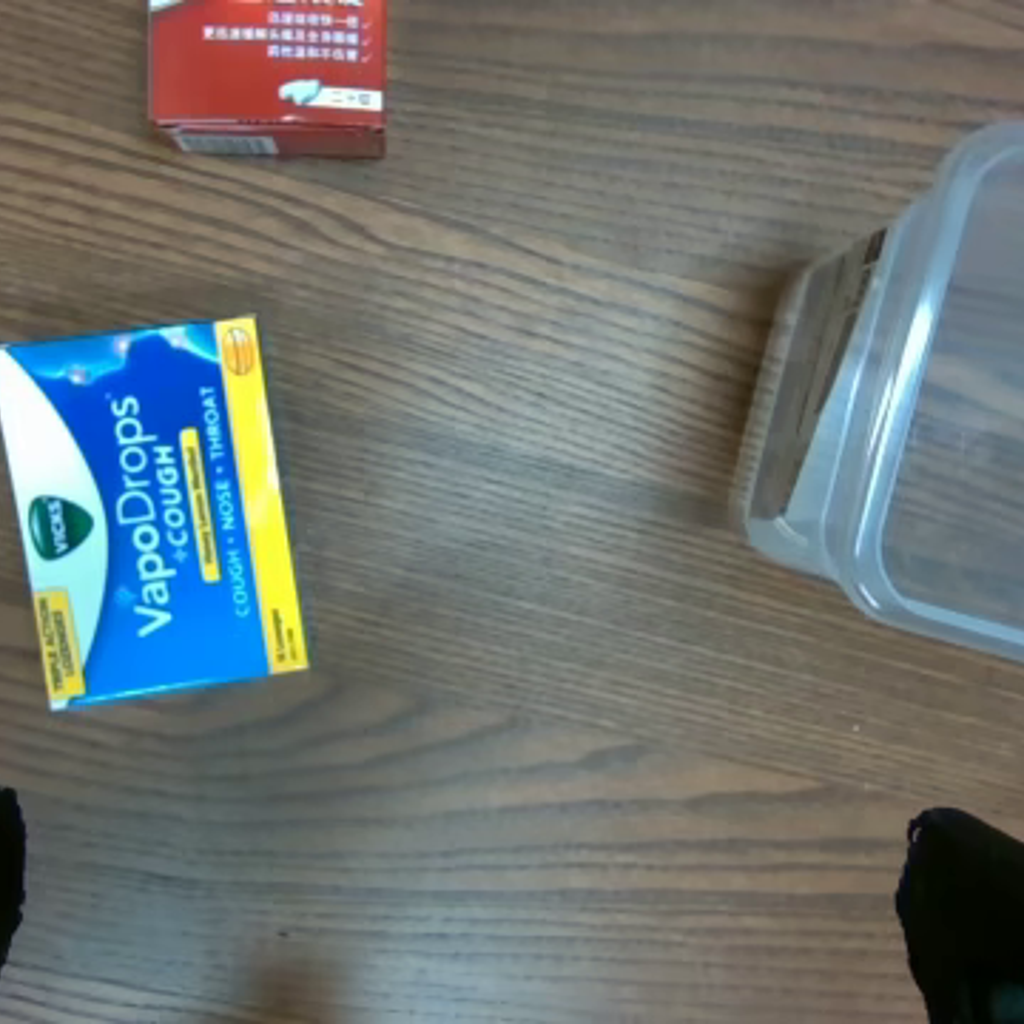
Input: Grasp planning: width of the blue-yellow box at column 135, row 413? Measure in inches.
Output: Around 3.1 in across.
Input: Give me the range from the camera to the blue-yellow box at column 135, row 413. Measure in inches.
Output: Looks like 11.0 in.
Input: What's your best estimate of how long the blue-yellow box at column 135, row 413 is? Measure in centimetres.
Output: Around 11.0 cm, longest side.
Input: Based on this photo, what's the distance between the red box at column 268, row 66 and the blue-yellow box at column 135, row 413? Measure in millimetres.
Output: My estimate is 111 mm.
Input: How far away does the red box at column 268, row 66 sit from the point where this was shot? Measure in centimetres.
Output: 27.5 cm.
